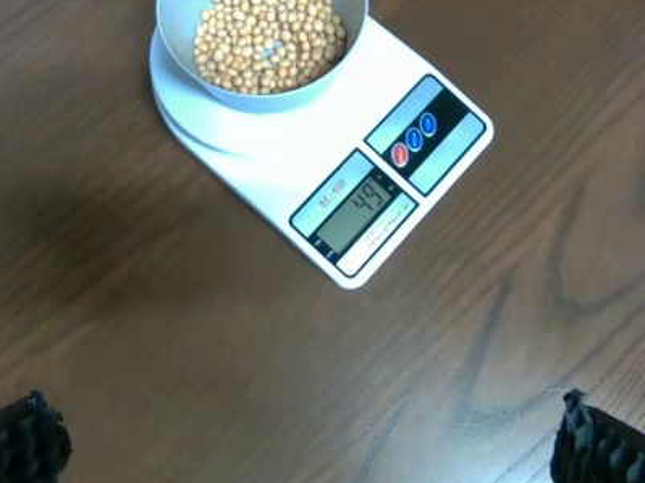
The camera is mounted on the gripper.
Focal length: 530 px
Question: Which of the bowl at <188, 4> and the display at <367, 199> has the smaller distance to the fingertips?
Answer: display

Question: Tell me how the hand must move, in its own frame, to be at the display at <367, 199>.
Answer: right 1.4 inches, down 1.9 inches, forward 9.8 inches

